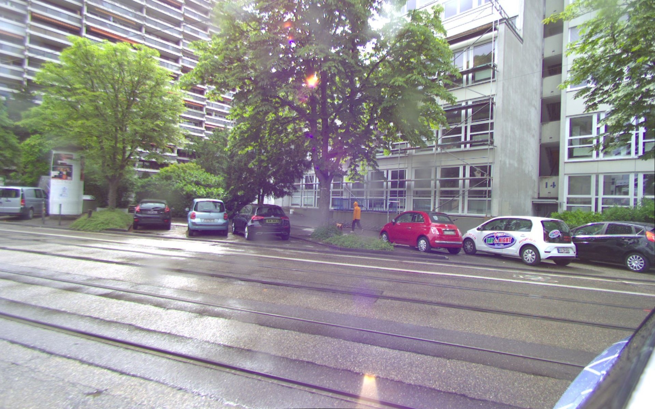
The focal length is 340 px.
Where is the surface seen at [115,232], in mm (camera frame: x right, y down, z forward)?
(-9151, 1339, 14949)

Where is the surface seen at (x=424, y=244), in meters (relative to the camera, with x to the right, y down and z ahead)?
(3.52, 1.46, 11.71)

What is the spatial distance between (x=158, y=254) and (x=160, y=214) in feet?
27.1

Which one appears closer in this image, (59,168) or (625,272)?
(625,272)

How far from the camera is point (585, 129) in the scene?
24407mm

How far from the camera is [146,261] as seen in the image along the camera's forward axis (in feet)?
25.1

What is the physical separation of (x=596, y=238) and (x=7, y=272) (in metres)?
15.3

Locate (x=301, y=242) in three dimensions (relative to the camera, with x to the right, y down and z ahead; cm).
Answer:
(-85, 159, 1329)

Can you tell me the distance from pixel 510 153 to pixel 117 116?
22.5 meters

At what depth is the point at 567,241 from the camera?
10035mm

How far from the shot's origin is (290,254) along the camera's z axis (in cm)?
988

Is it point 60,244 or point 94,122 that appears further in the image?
point 94,122

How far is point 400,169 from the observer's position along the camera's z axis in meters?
24.8

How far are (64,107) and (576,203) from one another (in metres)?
30.7

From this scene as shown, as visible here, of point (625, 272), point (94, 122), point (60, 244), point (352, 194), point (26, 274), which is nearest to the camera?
point (26, 274)

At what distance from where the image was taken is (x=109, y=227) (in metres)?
15.3

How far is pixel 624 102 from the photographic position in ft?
38.0

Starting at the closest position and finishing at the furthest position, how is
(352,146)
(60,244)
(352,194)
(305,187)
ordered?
(60,244) → (352,146) → (352,194) → (305,187)

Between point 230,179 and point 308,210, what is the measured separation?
26.5 feet

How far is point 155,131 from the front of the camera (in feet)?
64.0

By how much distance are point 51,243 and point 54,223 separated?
966 cm

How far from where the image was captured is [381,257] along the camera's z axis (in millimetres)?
10566
